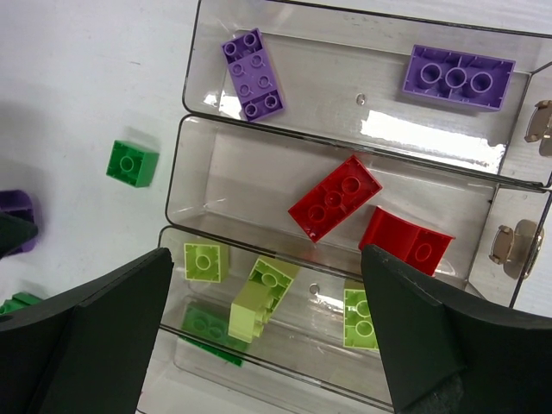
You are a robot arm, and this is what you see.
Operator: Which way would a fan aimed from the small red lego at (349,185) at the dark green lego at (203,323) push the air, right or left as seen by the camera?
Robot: Left
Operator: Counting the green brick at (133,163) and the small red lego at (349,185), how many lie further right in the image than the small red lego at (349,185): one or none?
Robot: None
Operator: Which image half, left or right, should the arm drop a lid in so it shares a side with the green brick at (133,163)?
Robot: Left
